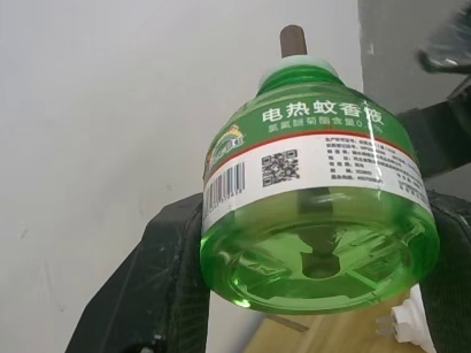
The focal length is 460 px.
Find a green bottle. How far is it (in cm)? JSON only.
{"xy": [315, 202], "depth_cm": 6.6}
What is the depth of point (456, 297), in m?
0.073
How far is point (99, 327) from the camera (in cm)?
6.1
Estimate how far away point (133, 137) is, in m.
0.287
